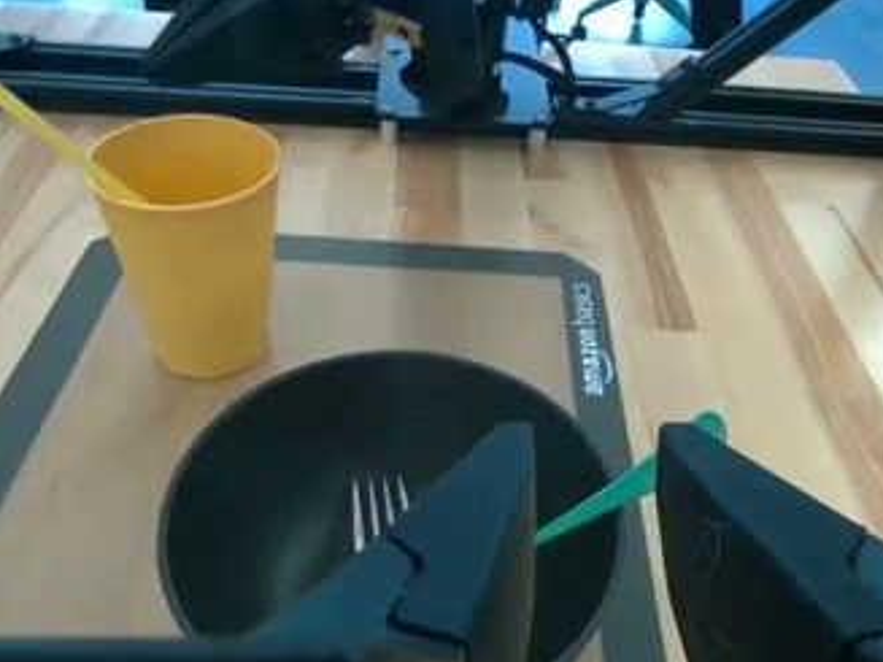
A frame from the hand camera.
Measured only along the gripper's pointing direction, how far away from the fingertips is the yellow cup seen at (x=198, y=258)?
26.2 centimeters

If we only count the gripper's forward direction, how far is the black bowl seen at (x=260, y=509) from the fingertips?
18.9 centimeters

Give the horizontal offset in the image from the fingertips to the black bowl seen at (x=260, y=509).
11.0 centimeters left

can u tell if the yellow cup seen at (x=198, y=258) is left or right of gripper
left

